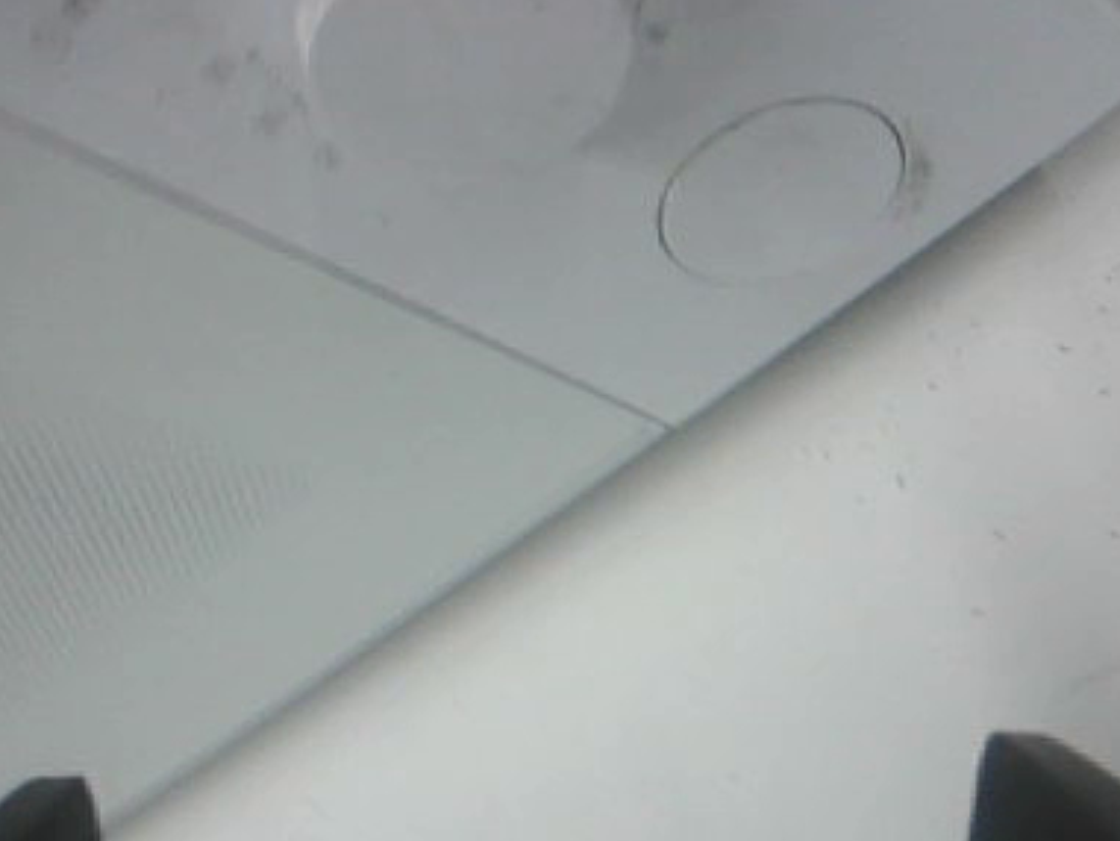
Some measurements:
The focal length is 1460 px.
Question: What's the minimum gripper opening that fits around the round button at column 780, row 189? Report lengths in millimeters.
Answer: 36 mm

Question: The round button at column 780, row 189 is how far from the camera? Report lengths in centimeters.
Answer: 20.8 cm

